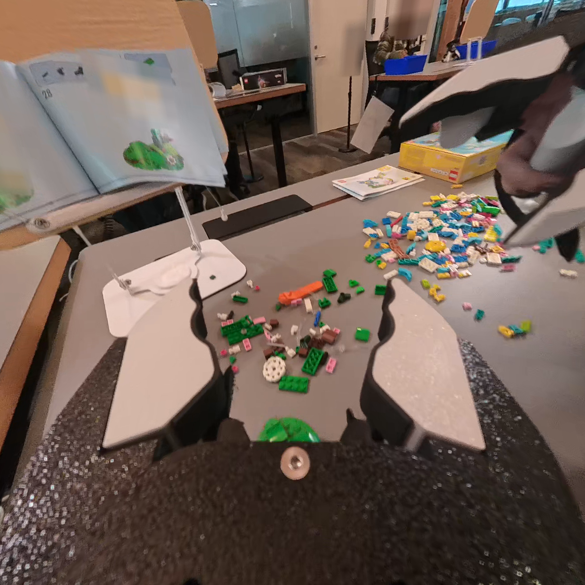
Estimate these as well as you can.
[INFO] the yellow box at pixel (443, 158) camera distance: 595 mm
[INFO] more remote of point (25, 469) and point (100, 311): point (100, 311)
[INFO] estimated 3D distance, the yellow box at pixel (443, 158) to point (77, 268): 861 mm
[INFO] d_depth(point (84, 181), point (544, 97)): 113 mm
